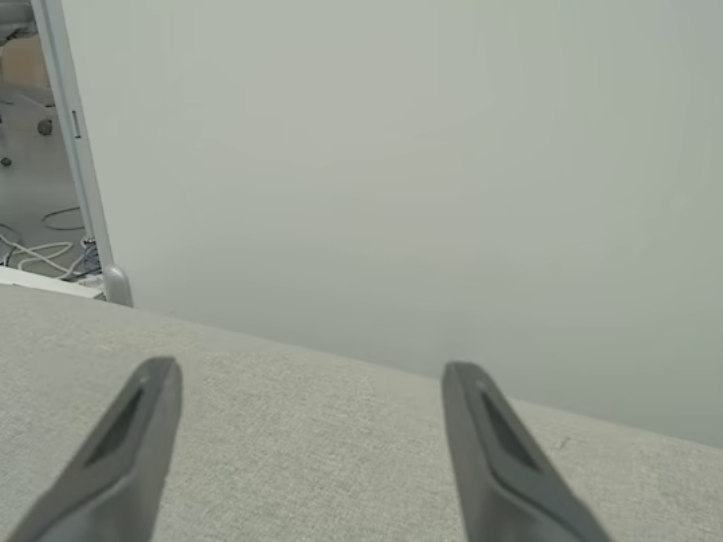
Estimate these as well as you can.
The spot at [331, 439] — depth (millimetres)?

Around 376 millimetres.

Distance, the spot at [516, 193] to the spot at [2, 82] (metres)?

That's roughly 2.802 metres.

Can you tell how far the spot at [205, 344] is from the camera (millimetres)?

486 millimetres or so.

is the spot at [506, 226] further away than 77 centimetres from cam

No.

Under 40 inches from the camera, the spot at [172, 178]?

Yes.

